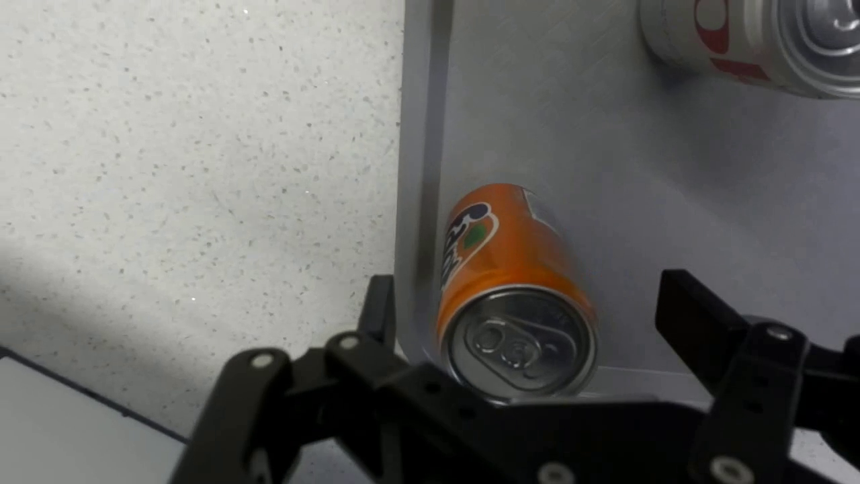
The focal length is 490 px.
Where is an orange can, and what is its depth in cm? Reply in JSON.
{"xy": [518, 321], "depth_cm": 16.3}
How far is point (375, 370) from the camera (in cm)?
10.1
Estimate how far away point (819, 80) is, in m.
0.128
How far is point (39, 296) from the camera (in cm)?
29.5
